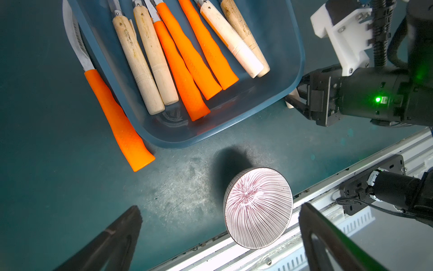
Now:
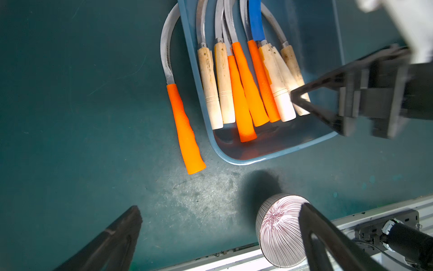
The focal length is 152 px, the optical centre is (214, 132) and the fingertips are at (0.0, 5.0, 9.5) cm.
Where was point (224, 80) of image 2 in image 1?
[152, 52]
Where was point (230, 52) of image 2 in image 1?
[157, 17]
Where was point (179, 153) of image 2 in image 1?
[120, 150]
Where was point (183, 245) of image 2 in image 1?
[150, 249]
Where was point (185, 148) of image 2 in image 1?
[123, 143]
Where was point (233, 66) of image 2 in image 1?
[163, 33]
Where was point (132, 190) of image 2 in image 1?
[73, 204]
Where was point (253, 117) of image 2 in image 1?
[201, 89]
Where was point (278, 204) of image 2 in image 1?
[249, 181]
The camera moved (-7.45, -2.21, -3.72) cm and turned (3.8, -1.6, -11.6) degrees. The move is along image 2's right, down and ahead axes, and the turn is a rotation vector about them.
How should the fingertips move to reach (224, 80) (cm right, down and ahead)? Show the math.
Same point in image 1: (152, 52)
Lens distortion: small
With the camera's turn undone = (152, 52) rotated by (-3.8, 1.6, 11.6) degrees = (174, 55)
Parallax in x = 174 − 224 = -50 px
Pixels from centre = 174 − 214 = -40 px
Depth = (focal length × move right − pixels from centre × move ahead) / parallax = (152 × (-7.45) − (-40) × (-3.72)) / (-50) = (-1132.4 − 148.8) / (-50) = -1281.2 / (-50) = 25.6 cm
Right of the camera ≈ 1.6 cm
Down from the camera ≈ -8.1 cm
Offset = (right, down, depth) − fingertips = (1.6, -8.1, 25.6) − (0.0, 5.0, 9.5) = (1.6, -13.1, 16.1) cm
If I closed now, would that point be between the fingertips? no
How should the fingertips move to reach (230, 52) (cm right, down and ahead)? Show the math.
Same point in image 1: (157, 17)
Lens distortion: small
With the camera's turn undone = (157, 17) rotated by (-3.8, 1.6, 11.6) degrees = (186, 25)
Parallax in x = 186 − 230 = -44 px
Pixels from centre = 186 − 214 = -28 px
Depth = (focal length × move right − pixels from centre × move ahead) / parallax = (152 × (-7.45) − (-28) × (-3.72)) / (-44) = (-1132.4 − 104.16) / (-44) = -1236.56 / (-44) = 28.1 cm
Right of the camera ≈ 2.8 cm
Down from the camera ≈ -13.8 cm
Offset = (right, down, depth) − fingertips = (2.8, -13.8, 28.1) − (0.0, 5.0, 9.5) = (2.8, -18.8, 18.6) cm
If I closed now, would that point be between the fingertips? no
